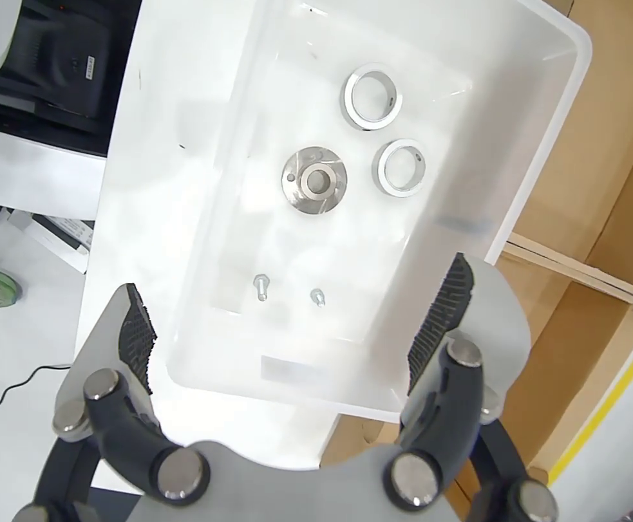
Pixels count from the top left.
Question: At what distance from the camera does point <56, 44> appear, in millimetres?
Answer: 475 mm

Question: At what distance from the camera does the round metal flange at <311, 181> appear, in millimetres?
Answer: 256 mm

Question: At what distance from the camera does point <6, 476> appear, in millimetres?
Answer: 1055 mm

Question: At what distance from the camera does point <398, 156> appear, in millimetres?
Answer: 276 mm

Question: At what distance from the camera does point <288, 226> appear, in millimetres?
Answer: 279 mm

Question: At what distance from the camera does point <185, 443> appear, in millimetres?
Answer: 332 mm

